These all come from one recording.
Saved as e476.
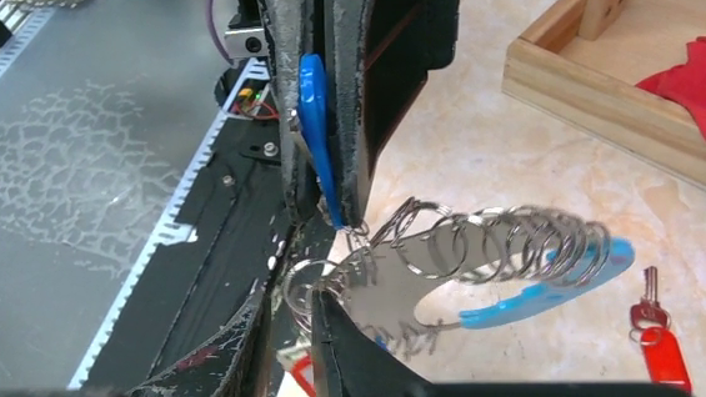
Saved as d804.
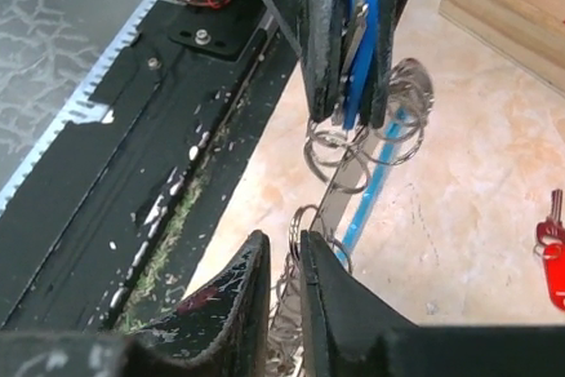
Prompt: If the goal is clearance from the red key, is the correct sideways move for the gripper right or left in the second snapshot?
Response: Left

